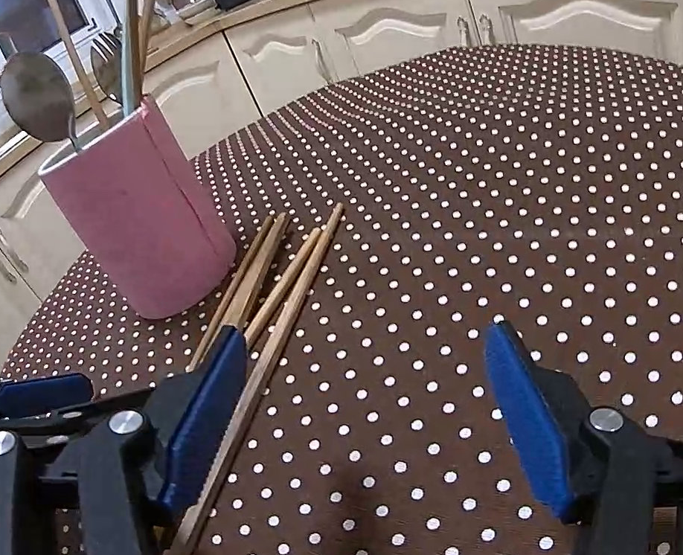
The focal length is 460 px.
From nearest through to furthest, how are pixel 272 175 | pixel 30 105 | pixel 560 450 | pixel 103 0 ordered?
1. pixel 560 450
2. pixel 30 105
3. pixel 272 175
4. pixel 103 0

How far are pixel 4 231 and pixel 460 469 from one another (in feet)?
3.82

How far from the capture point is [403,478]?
13.6 centimetres

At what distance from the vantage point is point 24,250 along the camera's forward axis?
0.95 meters

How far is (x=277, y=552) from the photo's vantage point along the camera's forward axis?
0.13m

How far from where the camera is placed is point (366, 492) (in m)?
0.14

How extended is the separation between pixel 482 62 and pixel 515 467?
1.151ft

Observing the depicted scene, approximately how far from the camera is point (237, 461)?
0.16m

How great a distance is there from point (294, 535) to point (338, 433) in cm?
4.1

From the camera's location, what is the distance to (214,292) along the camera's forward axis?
25.4cm

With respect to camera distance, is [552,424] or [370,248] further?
[370,248]

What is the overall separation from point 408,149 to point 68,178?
0.21 metres

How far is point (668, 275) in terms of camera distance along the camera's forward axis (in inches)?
5.64

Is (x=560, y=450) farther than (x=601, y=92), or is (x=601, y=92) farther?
(x=601, y=92)

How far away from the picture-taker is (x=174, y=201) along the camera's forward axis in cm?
23.0

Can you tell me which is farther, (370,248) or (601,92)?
(601,92)

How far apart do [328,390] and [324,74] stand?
3.203ft

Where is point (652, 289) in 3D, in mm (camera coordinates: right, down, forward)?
(115, 8, 143)

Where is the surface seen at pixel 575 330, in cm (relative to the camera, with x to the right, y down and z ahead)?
(8.3, 2.1, 14.8)

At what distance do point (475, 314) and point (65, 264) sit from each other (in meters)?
1.15

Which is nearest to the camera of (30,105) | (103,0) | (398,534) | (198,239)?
(398,534)

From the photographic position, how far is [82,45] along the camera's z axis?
1.35m

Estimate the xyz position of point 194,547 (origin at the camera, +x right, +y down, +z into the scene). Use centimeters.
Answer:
(-5.4, 10.0, 14.0)
